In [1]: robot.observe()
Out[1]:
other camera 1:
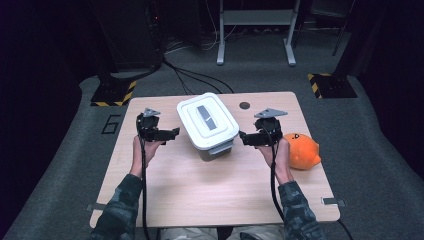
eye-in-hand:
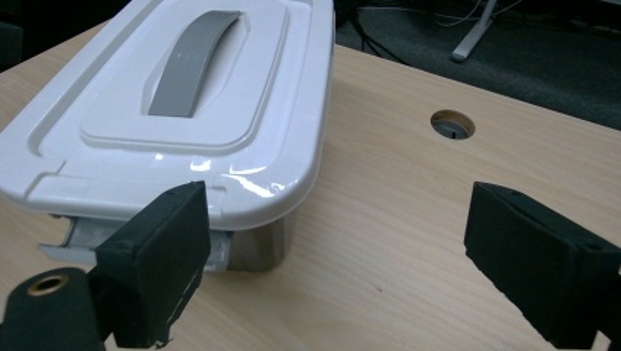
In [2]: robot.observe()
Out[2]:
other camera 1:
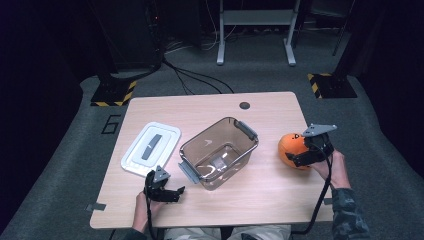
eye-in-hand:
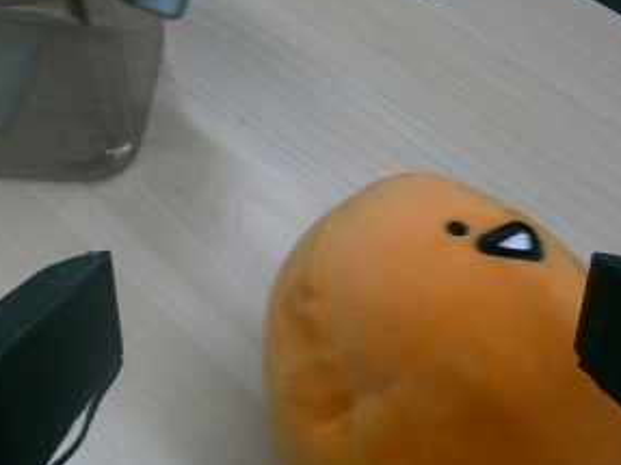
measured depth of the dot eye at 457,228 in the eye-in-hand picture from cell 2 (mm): 135
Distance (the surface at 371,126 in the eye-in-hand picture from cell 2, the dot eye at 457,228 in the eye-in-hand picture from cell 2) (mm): 169
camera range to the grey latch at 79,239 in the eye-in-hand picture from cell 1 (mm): 157
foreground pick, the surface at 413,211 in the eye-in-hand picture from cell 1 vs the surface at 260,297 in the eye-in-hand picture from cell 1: surface at 260,297 in the eye-in-hand picture from cell 1
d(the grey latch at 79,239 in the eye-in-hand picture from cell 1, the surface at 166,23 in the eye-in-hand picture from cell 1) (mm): 172
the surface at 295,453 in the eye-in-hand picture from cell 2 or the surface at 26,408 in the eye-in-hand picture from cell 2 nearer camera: surface at 26,408 in the eye-in-hand picture from cell 2
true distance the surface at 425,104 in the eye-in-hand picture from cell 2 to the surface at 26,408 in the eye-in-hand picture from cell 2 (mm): 292
